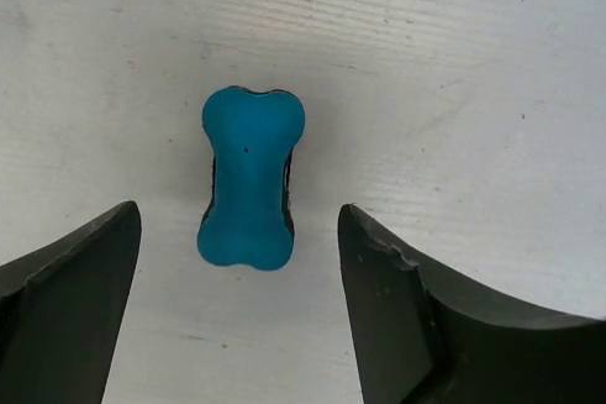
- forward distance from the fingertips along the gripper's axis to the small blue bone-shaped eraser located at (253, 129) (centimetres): 4.3
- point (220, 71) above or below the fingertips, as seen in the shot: above
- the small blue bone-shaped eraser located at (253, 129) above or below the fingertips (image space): above
